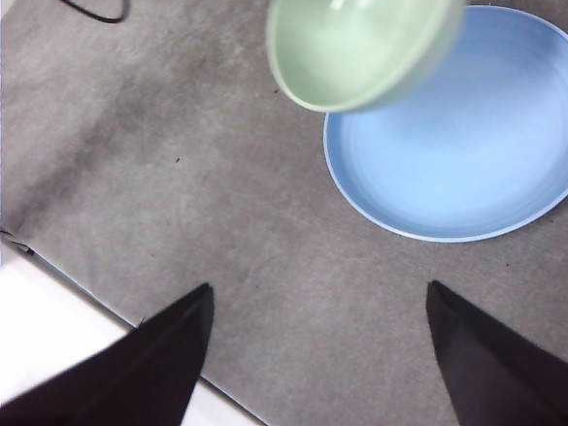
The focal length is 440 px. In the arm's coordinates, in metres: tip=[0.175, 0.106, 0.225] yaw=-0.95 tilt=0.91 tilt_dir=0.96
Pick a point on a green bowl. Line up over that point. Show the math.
Green bowl: pixel (356, 38)
Going straight down, the gripper lands at: (440, 366)
Error right in the picture ≈ -0.015 m
Error up in the picture ≈ 0.198 m
Picture right, in the arm's axes = (cos(yaw), sin(yaw)) = (cos(-0.95), sin(-0.95)) = (0.582, -0.813)
Picture up, in the arm's axes = (-sin(yaw), cos(yaw)) = (0.813, 0.582)
Move = error right · picture right + error up · picture up = -0.015 · (0.582, -0.813) + 0.198 · (0.813, 0.582) = (0.152, 0.127) m
New position = tip + move = (0.175, 0.106) + (0.152, 0.127) = (0.327, 0.233) m
Distance to move = √(0.152² + 0.127²) = 0.198 m
Lined up before the move (within 0.02 m)? 0.198 ≥ 0.02, so no
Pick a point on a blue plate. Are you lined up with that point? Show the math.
Blue plate: pixel (473, 156)
Going straight down, the gripper lands at: (440, 366)
Error right in the picture ≈ 0.044 m
Error up in the picture ≈ 0.146 m
Picture right, in the arm's axes = (cos(yaw), sin(yaw)) = (cos(-0.95), sin(-0.95)) = (0.582, -0.813)
Picture up, in the arm's axes = (-sin(yaw), cos(yaw)) = (0.813, 0.582)
Move = error right · picture right + error up · picture up = 0.044 · (0.582, -0.813) + 0.146 · (0.813, 0.582) = (0.144, 0.049) m
New position = tip + move = (0.175, 0.106) + (0.144, 0.049) = (0.319, 0.155) m
Distance to move = √(0.144² + 0.049²) = 0.152 m
Lined up (within 0.02 m)? 0.152 ≥ 0.02, so no
